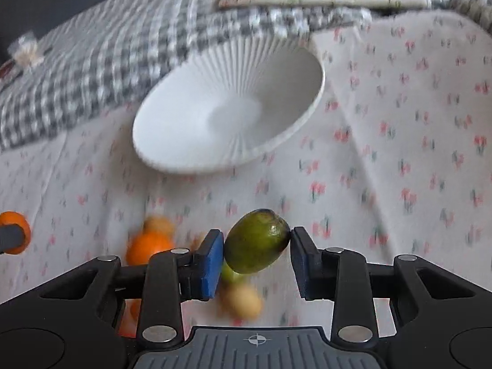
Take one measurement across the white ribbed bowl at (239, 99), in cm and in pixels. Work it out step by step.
Actual size ≈ 21.0 cm
Edge pixels: (137, 152), (318, 59)
Apparent size = sqrt((318 - 137)^2 + (152 - 59)^2) = 203 px
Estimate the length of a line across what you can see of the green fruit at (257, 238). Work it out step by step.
Actual size ≈ 2.9 cm
Edge pixels: (232, 269), (277, 215)
Apparent size = sqrt((277 - 232)^2 + (269 - 215)^2) = 70 px
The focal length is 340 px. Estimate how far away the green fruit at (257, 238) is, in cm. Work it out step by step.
Distance from the camera = focal length * actual size / apparent size = 340 * 2.9 / 70 = 14.1 cm
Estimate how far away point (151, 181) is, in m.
0.345
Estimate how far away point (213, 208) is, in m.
0.301
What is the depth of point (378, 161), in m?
0.280
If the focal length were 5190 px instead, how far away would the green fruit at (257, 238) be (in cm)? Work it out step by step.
Distance from the camera = focal length * actual size / apparent size = 5190 * 2.9 / 70 = 215.0 cm
